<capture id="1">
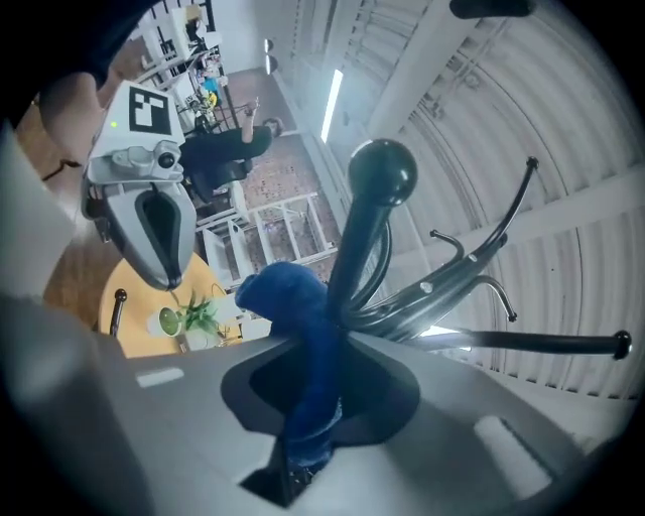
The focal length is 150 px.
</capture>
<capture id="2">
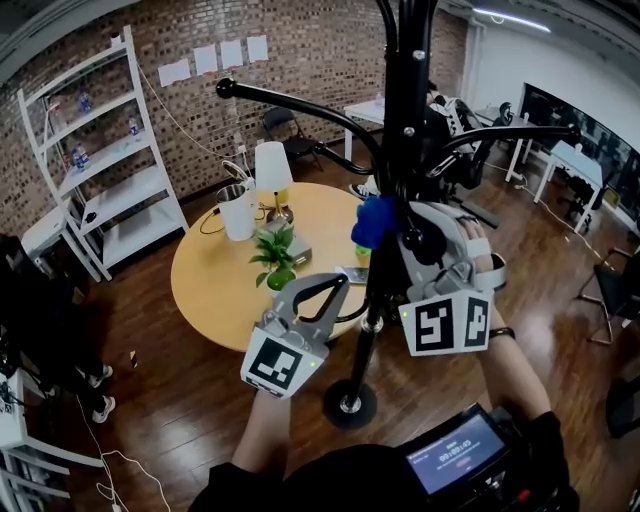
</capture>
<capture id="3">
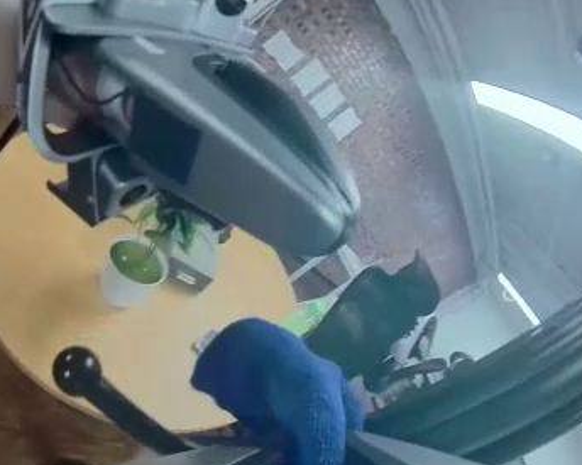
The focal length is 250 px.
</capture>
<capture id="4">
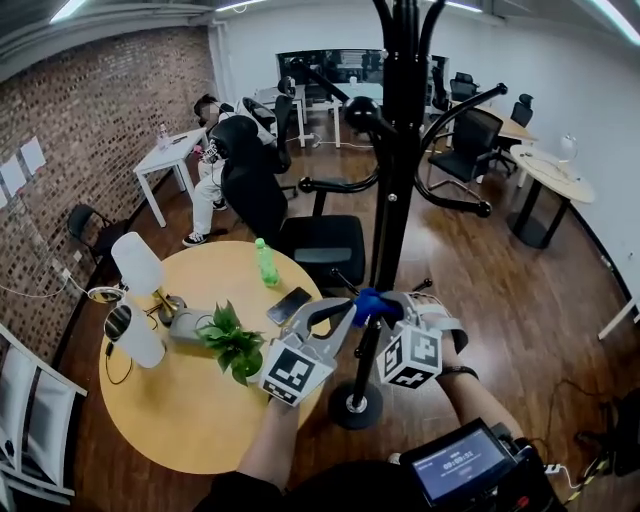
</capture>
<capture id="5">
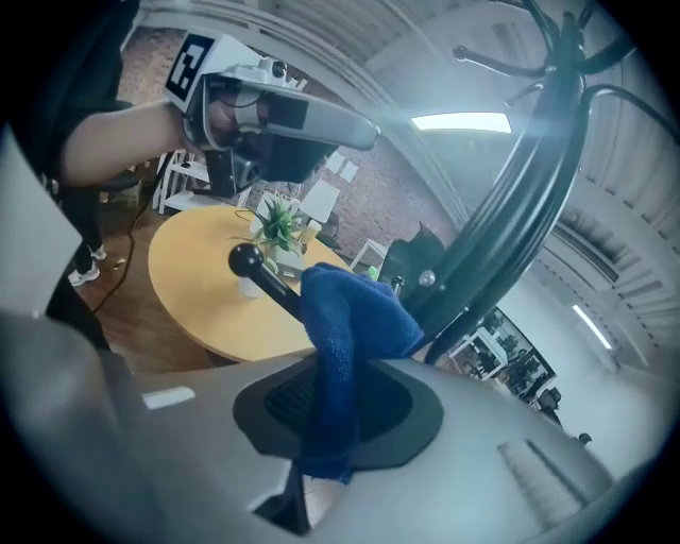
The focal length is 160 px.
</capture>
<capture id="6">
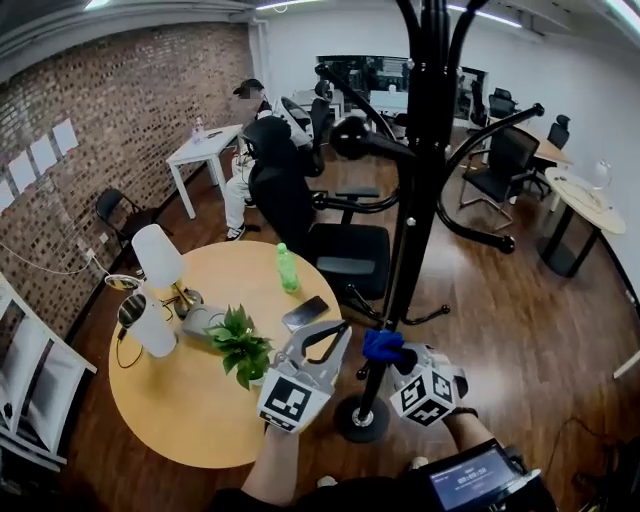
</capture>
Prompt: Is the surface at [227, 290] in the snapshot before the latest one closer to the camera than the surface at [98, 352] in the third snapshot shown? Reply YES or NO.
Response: NO

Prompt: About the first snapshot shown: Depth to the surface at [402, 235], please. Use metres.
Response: 2.22

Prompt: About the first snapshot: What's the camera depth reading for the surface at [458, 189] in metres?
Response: 1.18

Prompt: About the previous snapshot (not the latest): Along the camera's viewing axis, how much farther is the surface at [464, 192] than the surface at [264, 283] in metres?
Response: 2.92

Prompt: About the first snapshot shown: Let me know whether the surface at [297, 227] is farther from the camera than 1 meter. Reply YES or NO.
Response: YES

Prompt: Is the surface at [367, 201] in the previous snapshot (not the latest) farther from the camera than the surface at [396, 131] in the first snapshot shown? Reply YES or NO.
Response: YES

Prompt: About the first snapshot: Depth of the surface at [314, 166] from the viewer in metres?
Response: 3.12

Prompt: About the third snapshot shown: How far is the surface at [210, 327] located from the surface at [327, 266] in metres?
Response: 3.52

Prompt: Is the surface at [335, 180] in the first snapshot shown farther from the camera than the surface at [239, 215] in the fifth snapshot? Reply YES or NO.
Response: YES

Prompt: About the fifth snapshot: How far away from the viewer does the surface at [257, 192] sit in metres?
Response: 2.17

